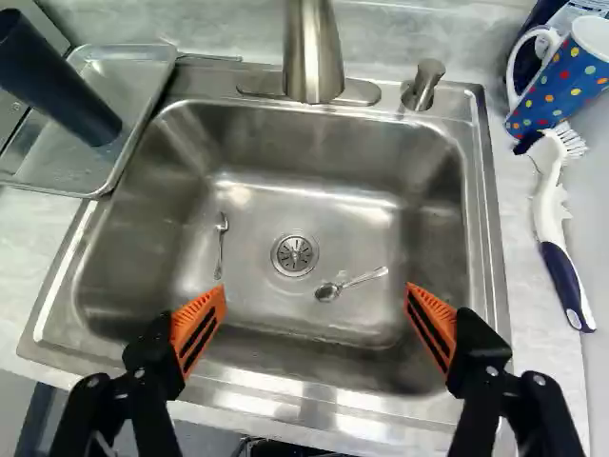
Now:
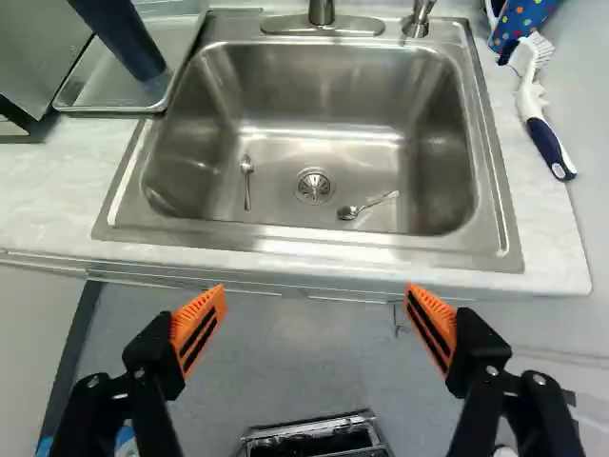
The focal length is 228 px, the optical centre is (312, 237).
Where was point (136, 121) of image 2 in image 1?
[79, 201]
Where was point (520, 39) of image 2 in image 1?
[544, 131]
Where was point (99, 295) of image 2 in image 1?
hidden
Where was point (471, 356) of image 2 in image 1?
on the gripper
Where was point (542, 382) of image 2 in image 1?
on the gripper
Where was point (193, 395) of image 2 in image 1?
hidden
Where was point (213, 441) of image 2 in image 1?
out of view
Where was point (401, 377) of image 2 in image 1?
hidden
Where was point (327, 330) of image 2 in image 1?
hidden
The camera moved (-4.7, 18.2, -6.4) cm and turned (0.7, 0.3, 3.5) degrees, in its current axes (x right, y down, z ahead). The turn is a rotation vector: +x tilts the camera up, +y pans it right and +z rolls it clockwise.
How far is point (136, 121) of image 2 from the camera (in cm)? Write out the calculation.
In image 1: (79, 201)
Lens distortion: small
With the camera's turn undone = (79, 201) rotated by (-0.7, -0.3, -3.5) degrees = (75, 218)
Shift in y = 218 - 121 = 97 px
Pixels from centre = 218 - 237 = -19 px
Depth = (focal length · move down - pixels from centre · move ahead) / shift = (228 · 18.2 - (-19) · (-6.4)) / 97 = (4149.6 - 121.6) / 97 = 4028 / 97 = 41.5 cm
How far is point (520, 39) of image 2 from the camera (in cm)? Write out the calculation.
In image 1: (544, 131)
Lens distortion: too large to triangulate
Estimated depth ≈ 38.1 cm
